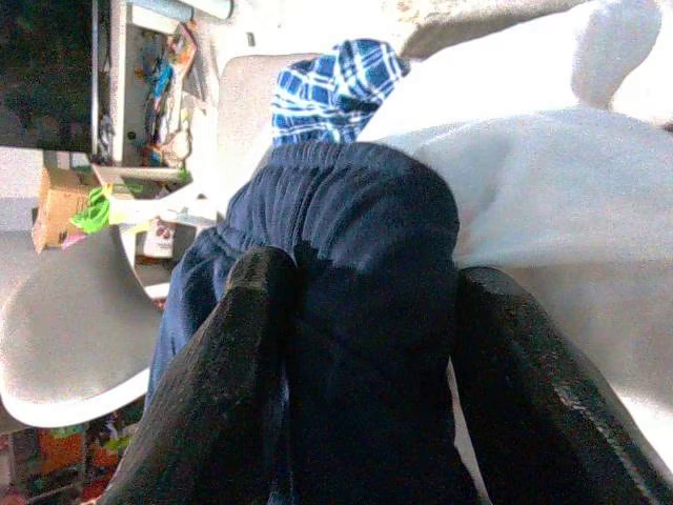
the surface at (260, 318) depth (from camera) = 0.072 metres
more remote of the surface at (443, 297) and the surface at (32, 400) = the surface at (32, 400)
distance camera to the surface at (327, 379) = 0.081 metres
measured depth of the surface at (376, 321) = 0.081 metres
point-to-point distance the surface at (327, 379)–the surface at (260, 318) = 0.019 metres
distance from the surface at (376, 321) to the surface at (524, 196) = 0.050 metres
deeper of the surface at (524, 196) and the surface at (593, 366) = the surface at (524, 196)
